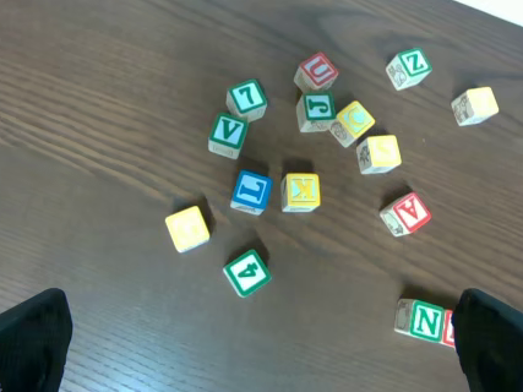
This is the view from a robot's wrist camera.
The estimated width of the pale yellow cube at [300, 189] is 3.3 centimetres.
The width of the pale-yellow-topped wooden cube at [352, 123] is 3.8 centimetres.
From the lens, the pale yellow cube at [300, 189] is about 36.2 centimetres away.
